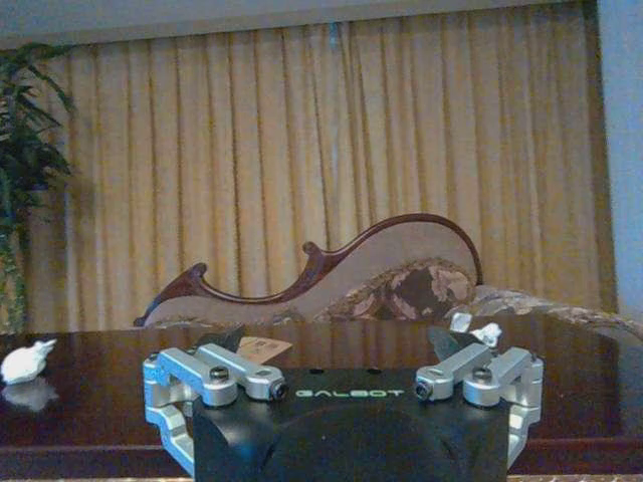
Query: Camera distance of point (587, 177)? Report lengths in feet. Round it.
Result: It's roughly 8 feet from the lens.
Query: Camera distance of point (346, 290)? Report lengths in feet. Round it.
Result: It's roughly 6 feet from the lens.
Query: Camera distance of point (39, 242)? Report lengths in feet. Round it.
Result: It's roughly 8 feet from the lens.
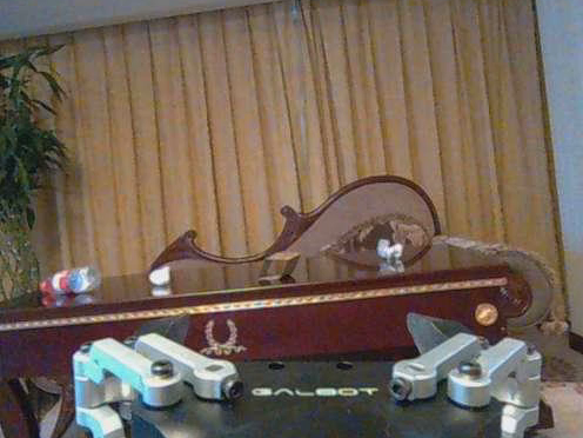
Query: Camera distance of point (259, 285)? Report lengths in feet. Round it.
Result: It's roughly 3 feet from the lens.
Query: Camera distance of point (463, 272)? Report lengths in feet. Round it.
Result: It's roughly 3 feet from the lens.
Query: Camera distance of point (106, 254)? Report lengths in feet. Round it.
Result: It's roughly 10 feet from the lens.
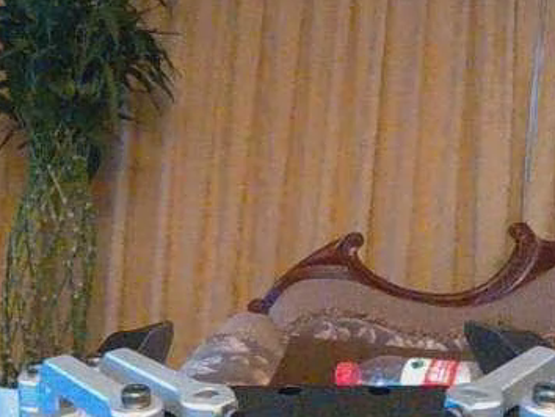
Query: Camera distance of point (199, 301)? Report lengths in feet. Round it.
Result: It's roughly 9 feet from the lens.
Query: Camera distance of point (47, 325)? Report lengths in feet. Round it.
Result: It's roughly 7 feet from the lens.
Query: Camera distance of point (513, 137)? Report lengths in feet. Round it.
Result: It's roughly 8 feet from the lens.
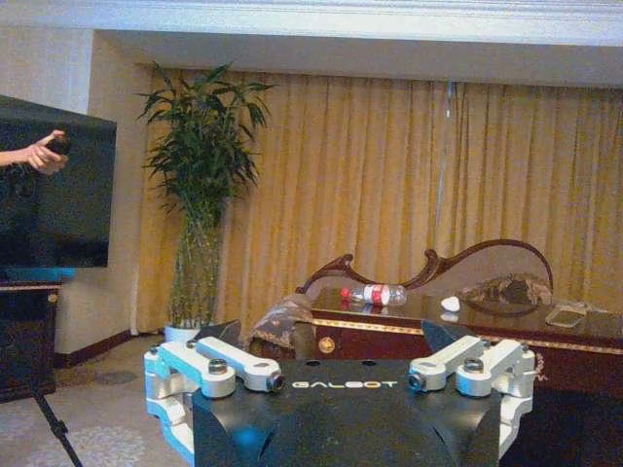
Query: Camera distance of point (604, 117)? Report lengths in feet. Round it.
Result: It's roughly 10 feet from the lens.
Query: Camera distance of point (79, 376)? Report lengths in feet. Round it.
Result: It's roughly 8 feet from the lens.
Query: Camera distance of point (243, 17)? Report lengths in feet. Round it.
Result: It's roughly 8 feet from the lens.
